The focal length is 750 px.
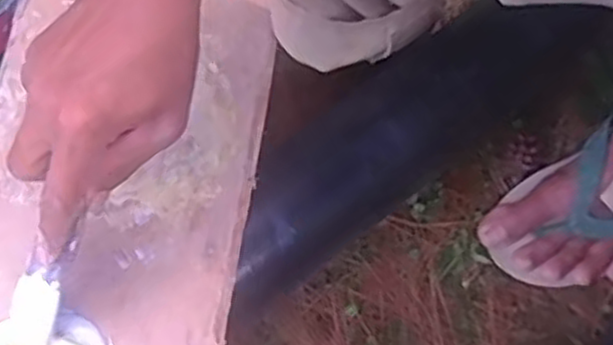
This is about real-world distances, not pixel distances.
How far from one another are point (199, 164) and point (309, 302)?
0.574 feet

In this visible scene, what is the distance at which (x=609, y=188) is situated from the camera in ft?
2.059

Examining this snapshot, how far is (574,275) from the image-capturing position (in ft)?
2.206

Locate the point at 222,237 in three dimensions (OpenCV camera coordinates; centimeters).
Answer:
(-5.6, 4.3, 49.5)

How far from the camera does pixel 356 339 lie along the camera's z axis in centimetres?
61.6

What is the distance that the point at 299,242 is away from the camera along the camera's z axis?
1.766 feet

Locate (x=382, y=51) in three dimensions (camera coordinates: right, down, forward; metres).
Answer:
(0.053, -0.089, 0.583)

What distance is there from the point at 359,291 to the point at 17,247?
0.292 metres

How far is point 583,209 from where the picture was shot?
26.37 inches

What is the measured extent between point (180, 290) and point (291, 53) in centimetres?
21.2

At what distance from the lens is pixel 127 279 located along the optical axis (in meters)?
0.463

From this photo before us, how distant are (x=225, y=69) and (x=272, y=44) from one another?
0.042 metres

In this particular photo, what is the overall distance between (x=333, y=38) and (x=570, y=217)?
0.257 meters

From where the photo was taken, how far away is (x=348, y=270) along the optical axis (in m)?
0.640

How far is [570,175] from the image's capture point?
2.192 ft

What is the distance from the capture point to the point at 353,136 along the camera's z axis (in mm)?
575

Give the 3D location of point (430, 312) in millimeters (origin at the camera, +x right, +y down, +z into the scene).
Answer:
(98, 116, 642)
